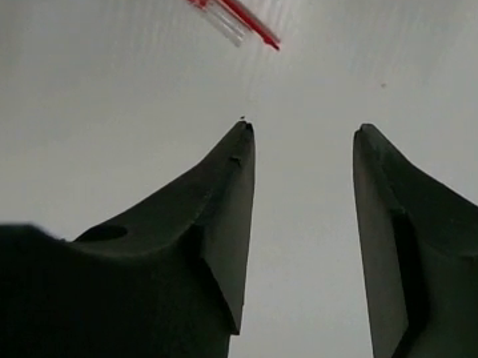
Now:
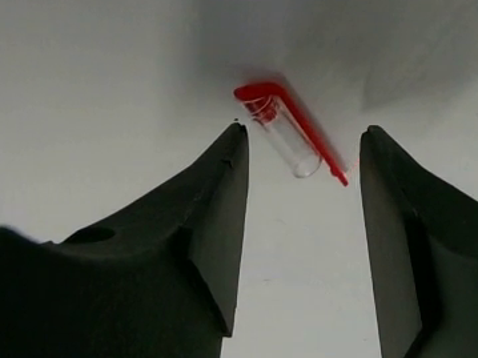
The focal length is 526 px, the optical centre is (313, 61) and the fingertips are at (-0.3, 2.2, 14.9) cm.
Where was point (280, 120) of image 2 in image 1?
[214, 5]
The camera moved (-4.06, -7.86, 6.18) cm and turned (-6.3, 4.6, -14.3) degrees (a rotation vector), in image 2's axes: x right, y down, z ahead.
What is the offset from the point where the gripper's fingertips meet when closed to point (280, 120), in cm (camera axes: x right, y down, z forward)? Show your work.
Match in image 1: (214, 5)
Lens distortion: small
Without the rotation = (214, 5) rotated by (6.3, -4.6, 14.3) degrees = (192, -85)
Shift in y = -85 - 120 = -205 px
Pixels from centre = -85 - 61 = -146 px
Depth = (focal length * move down - pixels from centre * move ahead) / shift = (526 * (-7.86) - (-146) * 6.18) / (-205) = (-4134.36 - (-902.28)) / (-205) = -3232.08 / (-205) = 15.8 cm
Right of the camera = (x - centre x) * depth / focal length = (280 - 313) * 15.8 / 526 = -1.0 cm
Down from the camera = (y - centre y) * depth / focal length = (120 - 61) * 15.8 / 526 = 1.8 cm
From the fingertips = (right, down, depth) - fingertips = (-1.0, 1.8, 15.8) - (-0.3, 2.2, 14.9) = (-0.7, -0.4, 0.9) cm
Is that point where the fingertips would close? maybe
